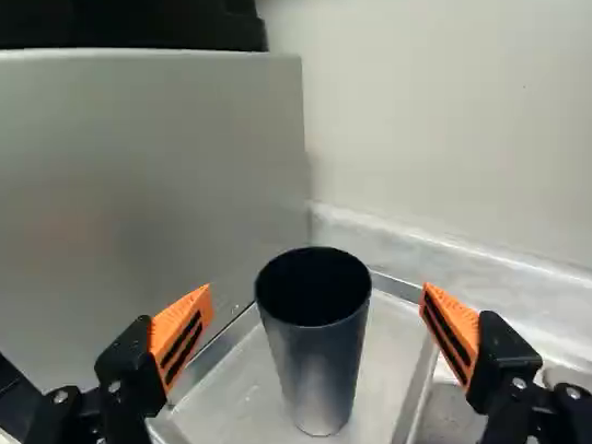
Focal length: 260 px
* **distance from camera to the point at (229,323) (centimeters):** 33.2
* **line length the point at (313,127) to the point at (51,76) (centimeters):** 33.0
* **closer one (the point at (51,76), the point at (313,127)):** point at (51,76)
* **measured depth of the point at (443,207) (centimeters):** 36.0
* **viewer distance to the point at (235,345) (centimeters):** 33.7
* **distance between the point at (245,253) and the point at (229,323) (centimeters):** 9.3
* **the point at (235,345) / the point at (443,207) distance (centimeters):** 34.1
